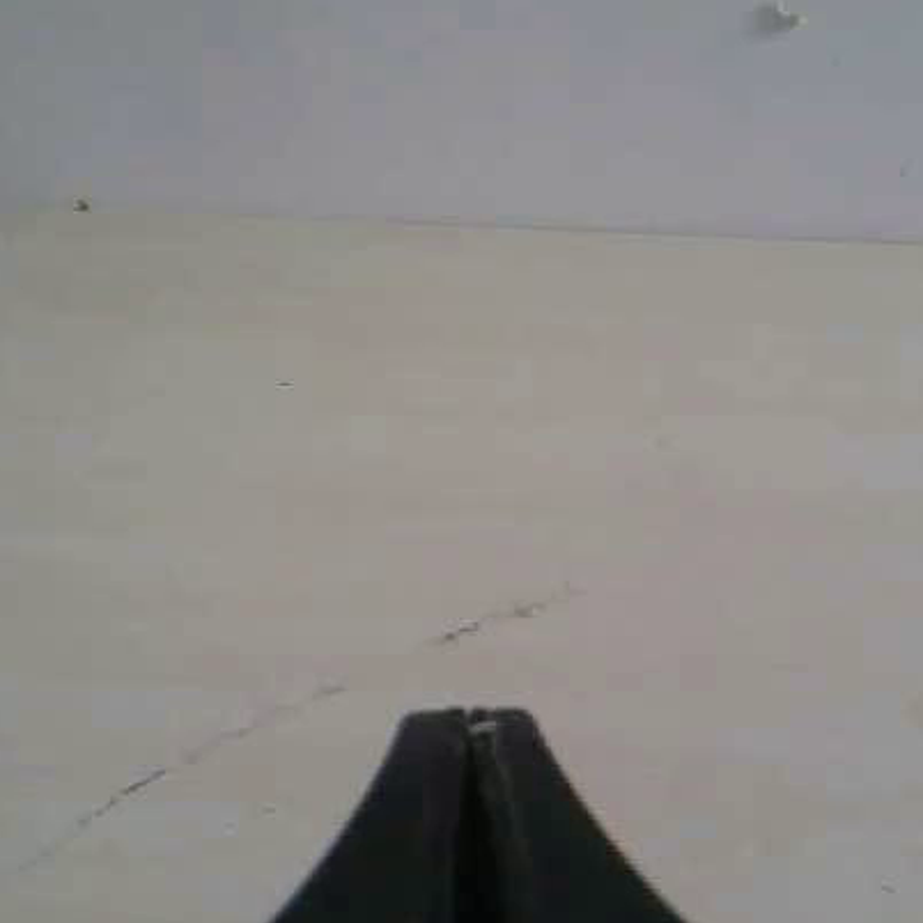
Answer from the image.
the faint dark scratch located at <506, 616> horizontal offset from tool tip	16 millimetres right
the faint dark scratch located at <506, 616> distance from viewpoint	387 millimetres
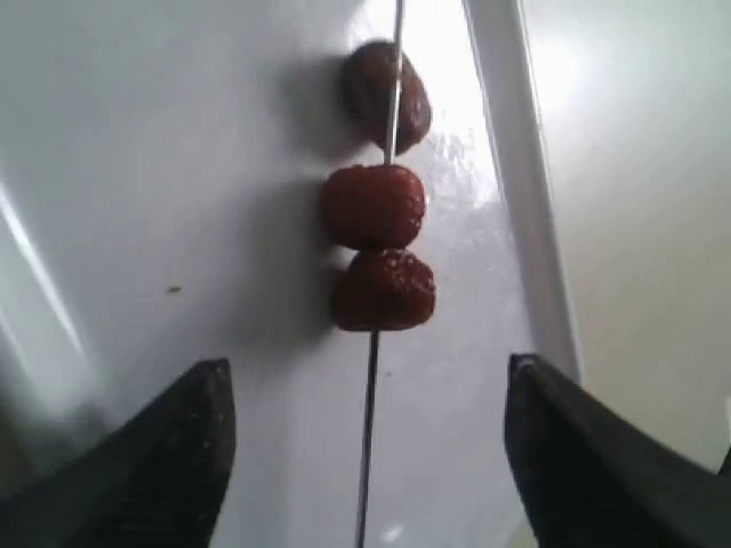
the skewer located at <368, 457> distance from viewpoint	178 millimetres
